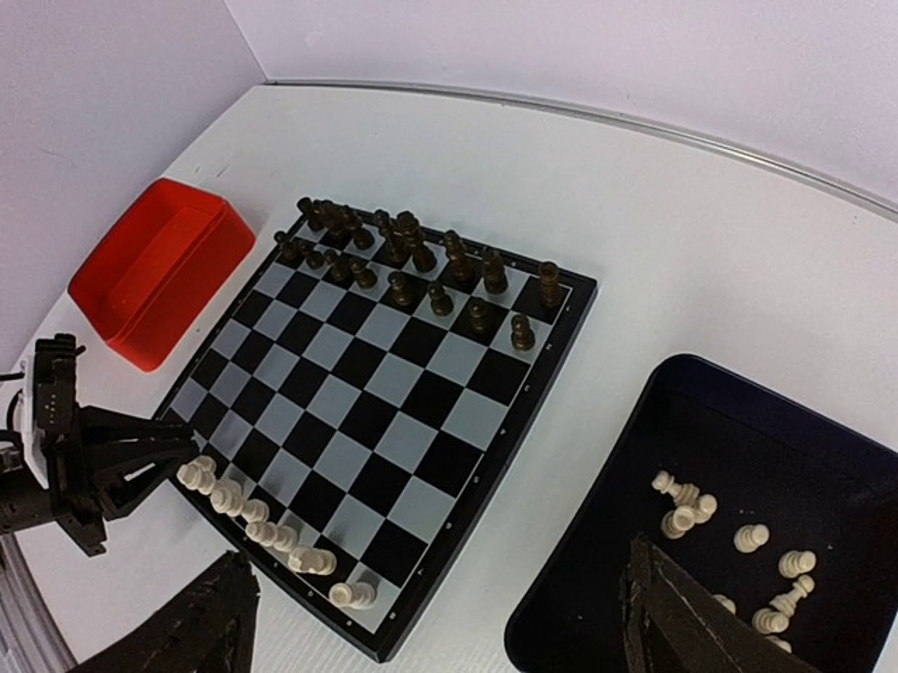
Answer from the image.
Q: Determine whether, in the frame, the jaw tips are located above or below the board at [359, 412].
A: The jaw tips appear below the board at [359, 412] in the frame.
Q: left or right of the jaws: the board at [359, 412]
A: Left, that's it.
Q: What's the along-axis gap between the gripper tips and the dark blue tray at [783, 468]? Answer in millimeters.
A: Roughly 113 millimeters.
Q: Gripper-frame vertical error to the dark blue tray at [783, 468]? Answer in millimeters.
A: It's 89 millimeters down.
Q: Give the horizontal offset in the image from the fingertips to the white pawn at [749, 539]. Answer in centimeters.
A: Roughly 17 centimeters to the right.
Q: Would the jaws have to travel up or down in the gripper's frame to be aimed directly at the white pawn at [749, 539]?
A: Shift down.
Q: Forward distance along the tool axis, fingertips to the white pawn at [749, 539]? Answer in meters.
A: I'd say 0.08 meters.
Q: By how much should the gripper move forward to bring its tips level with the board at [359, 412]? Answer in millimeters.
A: The board at [359, 412] is 202 millimeters ahead.
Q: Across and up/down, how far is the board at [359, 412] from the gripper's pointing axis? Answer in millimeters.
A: The gripper should go 50 millimeters to the left and 98 millimeters down.
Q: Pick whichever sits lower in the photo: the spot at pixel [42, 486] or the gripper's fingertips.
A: In the photo, the gripper's fingertips appear lower than the spot at pixel [42, 486].
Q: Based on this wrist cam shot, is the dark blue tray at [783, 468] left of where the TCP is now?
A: No
